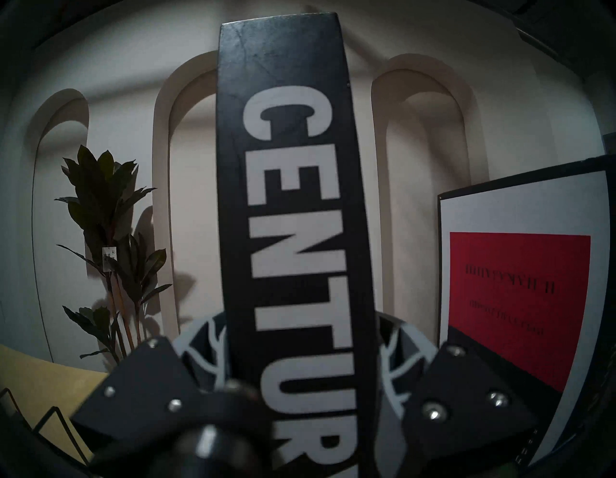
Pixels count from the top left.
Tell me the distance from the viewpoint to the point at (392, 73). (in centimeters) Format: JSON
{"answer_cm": 153}
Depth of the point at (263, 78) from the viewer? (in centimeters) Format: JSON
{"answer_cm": 8}
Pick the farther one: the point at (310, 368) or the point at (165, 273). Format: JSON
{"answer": "point at (165, 273)"}
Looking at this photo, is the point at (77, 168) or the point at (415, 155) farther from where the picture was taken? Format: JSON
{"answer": "point at (415, 155)"}
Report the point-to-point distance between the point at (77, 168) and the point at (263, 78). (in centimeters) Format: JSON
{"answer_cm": 135}
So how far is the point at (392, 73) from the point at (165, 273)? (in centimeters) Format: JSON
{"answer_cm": 205}
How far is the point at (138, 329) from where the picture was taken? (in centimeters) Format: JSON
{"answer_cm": 122}
